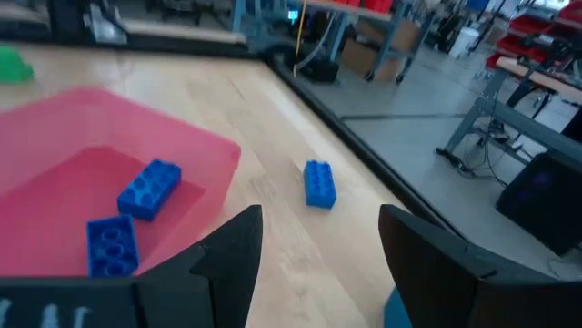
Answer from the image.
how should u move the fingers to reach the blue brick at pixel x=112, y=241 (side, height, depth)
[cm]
The gripper-frame move from the fingertips to the blue brick at pixel x=112, y=241 is 14.8cm to the left, 7.6cm down and 9.1cm forward.
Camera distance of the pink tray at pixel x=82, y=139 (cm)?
Seen from the camera, the pink tray lies at a depth of 31.1cm.
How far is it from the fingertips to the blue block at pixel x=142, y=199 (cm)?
The Euclidean distance from the gripper fingertips to the blue block at pixel x=142, y=199 is 21.4cm.
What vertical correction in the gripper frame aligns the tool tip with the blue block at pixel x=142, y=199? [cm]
The TCP, moving up or down in the gripper's own frame to center on the blue block at pixel x=142, y=199, needs to go 6.5cm down.
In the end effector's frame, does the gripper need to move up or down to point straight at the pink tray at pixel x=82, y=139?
For pointing at the pink tray at pixel x=82, y=139, the required vertical shift in gripper coordinates is down.
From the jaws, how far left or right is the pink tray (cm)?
The lateral shift required before the jaws line up with the pink tray is 23.5cm to the left.
